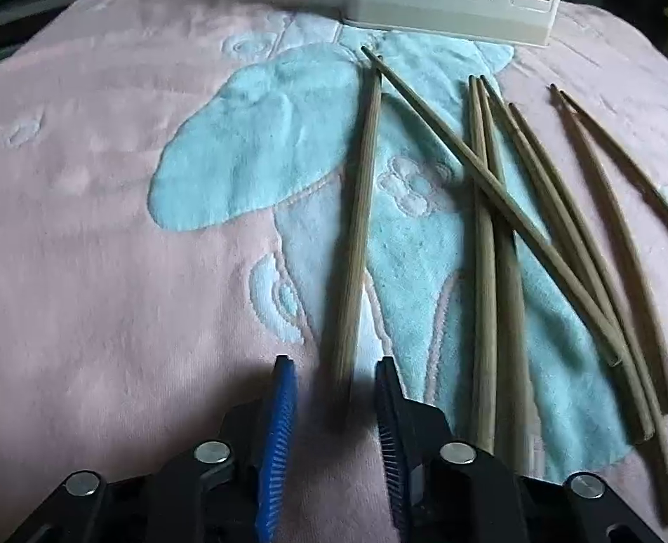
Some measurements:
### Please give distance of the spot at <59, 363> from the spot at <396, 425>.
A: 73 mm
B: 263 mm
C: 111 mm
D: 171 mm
C

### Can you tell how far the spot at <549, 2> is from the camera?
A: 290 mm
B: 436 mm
A

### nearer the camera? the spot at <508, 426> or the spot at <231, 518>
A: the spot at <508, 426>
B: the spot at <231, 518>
B

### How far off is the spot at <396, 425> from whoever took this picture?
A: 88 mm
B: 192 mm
A

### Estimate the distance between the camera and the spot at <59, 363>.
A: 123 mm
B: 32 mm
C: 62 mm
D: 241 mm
A

